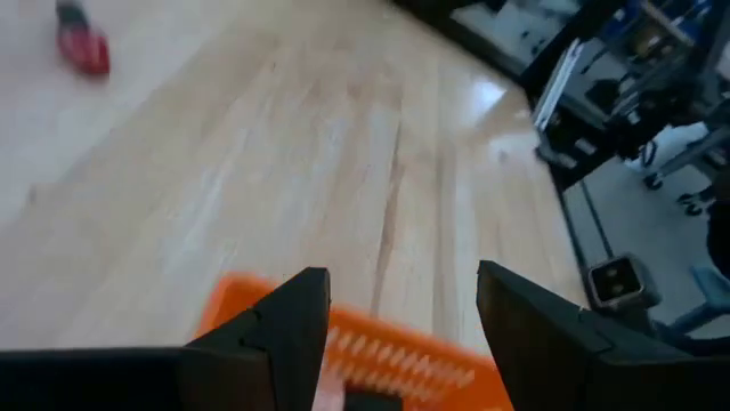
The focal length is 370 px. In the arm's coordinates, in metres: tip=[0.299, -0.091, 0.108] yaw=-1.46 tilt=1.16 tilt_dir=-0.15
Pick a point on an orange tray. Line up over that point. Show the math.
Orange tray: at (391, 360)
Spot straight below the gripper: (274, 382)
Error right in the picture ≈ 0.042 m
Error up in the picture ≈ 0.005 m
Picture right, in the arm's axes = (cos(yaw), sin(yaw)) = (cos(-1.46), sin(-1.46)) = (0.111, -0.994)
Picture up, in the arm's axes = (-sin(yaw), cos(yaw)) = (0.994, 0.111)
Move = error right × picture right + error up × picture up = 0.042 × (0.111, -0.994) + 0.005 × (0.994, 0.111) = (0.010, -0.041) m
Target = tip + move = (0.299, -0.091) + (0.010, -0.041) = (0.309, -0.132) m
Length of the move = √(0.010² + (-0.041)²) = 0.042 m
Lined up already (within 0.02 m)? 0.042 ≥ 0.02, so no
